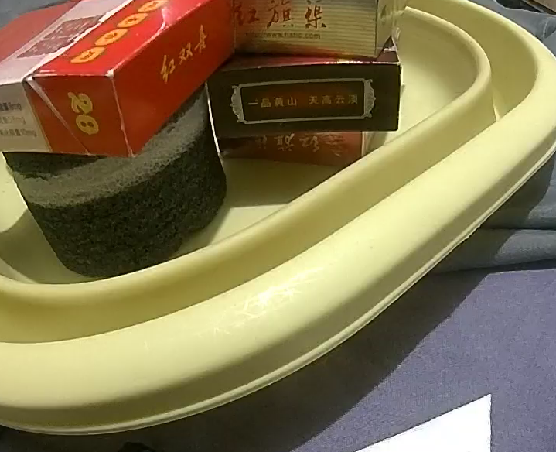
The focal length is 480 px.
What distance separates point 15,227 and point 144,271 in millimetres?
97

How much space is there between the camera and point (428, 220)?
93 millimetres

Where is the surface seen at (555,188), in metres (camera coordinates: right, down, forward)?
(0.091, -0.016, 0.140)

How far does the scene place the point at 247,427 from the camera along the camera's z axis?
10.7cm

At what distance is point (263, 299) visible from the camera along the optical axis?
0.084 m

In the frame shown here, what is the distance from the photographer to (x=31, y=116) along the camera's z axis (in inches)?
4.27

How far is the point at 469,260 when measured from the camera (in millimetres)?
130

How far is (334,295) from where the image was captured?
85 millimetres

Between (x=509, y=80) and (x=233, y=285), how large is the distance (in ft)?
0.428

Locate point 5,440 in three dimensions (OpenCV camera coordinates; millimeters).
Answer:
(-82, 56, 111)

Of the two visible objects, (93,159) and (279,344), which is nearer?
(279,344)

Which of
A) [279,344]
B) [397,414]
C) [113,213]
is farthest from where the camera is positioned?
[113,213]

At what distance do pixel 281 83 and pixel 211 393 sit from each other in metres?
0.088

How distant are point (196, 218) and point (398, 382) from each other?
0.258ft

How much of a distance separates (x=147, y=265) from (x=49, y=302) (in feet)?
0.143

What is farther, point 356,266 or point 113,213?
point 113,213

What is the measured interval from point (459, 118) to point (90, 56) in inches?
3.99

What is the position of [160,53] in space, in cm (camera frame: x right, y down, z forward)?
(-2.9, -4.2, 10.7)

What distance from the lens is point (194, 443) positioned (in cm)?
10.6

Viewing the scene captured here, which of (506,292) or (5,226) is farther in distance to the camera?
(5,226)

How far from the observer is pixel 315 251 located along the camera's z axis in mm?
90

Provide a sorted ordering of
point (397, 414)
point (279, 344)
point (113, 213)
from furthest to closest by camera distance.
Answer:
point (113, 213) > point (397, 414) > point (279, 344)

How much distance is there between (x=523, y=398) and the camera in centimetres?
10.2
